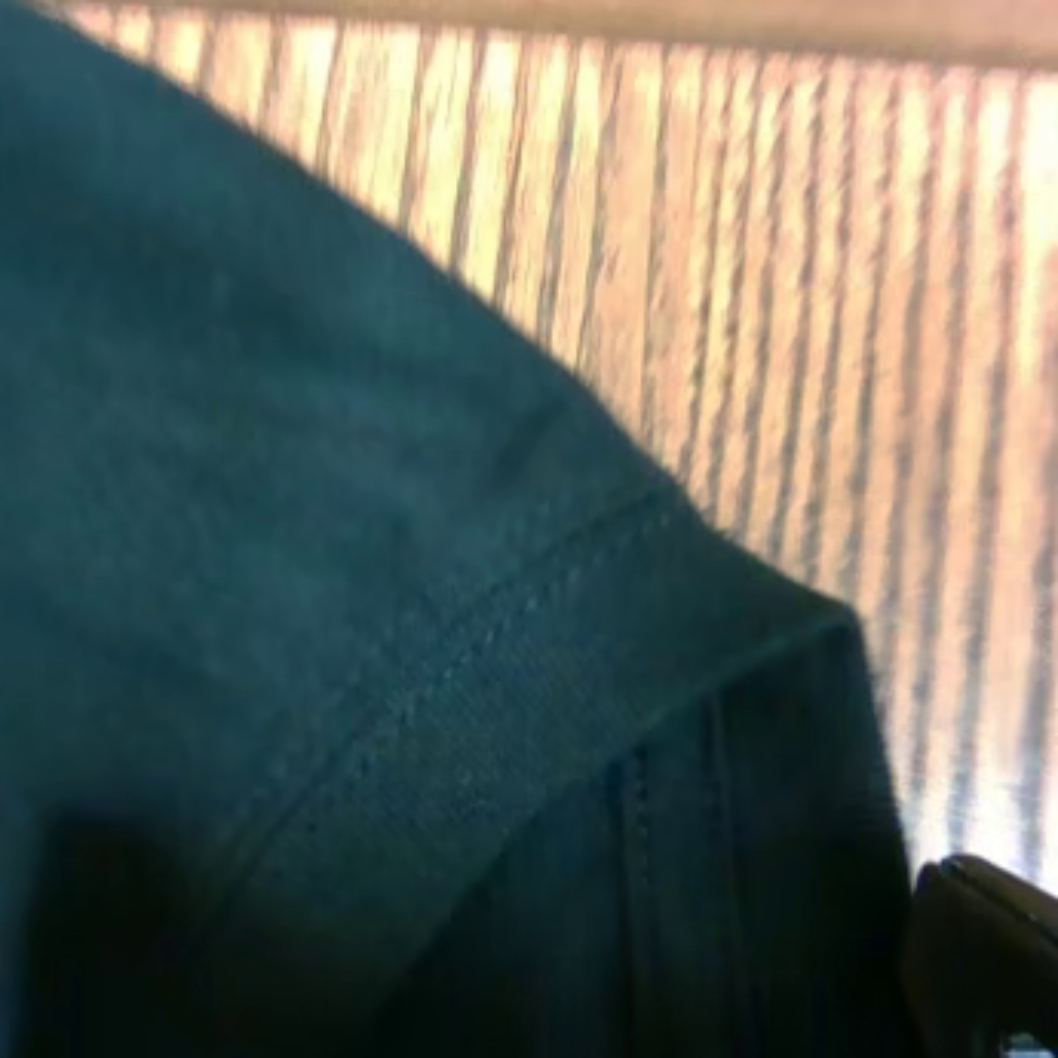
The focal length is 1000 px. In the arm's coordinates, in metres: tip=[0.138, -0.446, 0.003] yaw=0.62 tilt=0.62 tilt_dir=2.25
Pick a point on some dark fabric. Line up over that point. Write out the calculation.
Dark fabric: at (65, 541)
Where the gripper would land: (445, 887)
Gap right in the image ~ -0.045 m
Gap up in the image ~ 0.038 m
Image right, in the arm's axes = (cos(yaw), sin(yaw)) = (cos(0.62), sin(0.62)) = (0.814, 0.581)
Image up, in the arm's axes = (-sin(yaw), cos(yaw)) = (-0.581, 0.814)
Move = gap right * image right + gap up * image up = -0.045 * (0.814, 0.581) + 0.038 * (-0.581, 0.814) = (-0.059, 0.005) m
New position = tip + move = (0.138, -0.446) + (-0.059, 0.005) = (0.079, -0.441) m
Distance to move = sqrt((-0.059)**2 + 0.005**2) = 0.059 m
Lined up before moving (within 0.02 m)? 0.059 >= 0.02, so no
